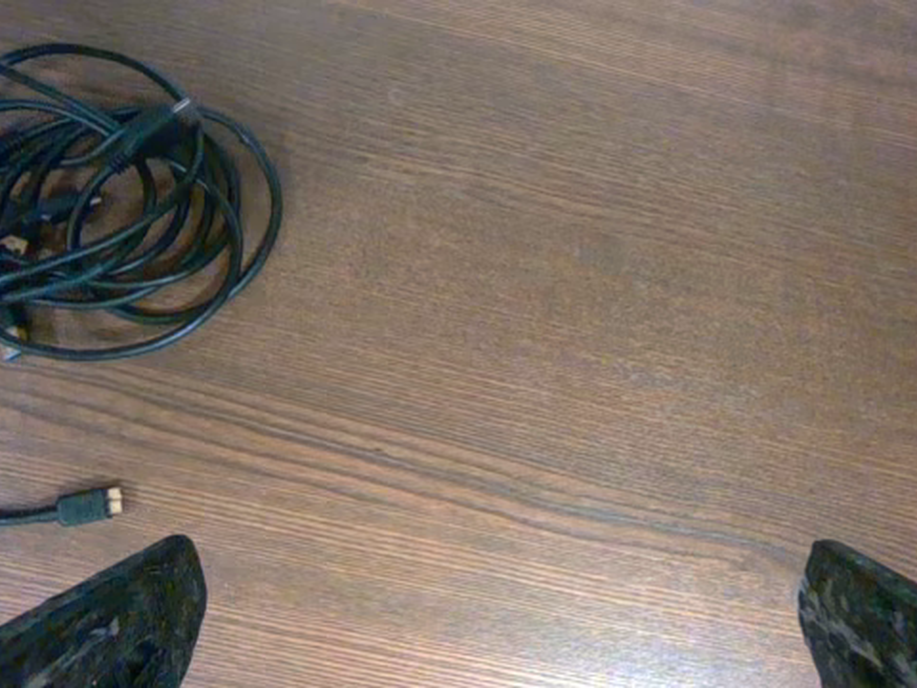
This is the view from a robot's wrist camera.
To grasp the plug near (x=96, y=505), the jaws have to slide left.
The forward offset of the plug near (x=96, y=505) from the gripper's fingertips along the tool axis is 15 cm.
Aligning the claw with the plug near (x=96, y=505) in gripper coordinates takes 19 cm to the left and 12 cm down.
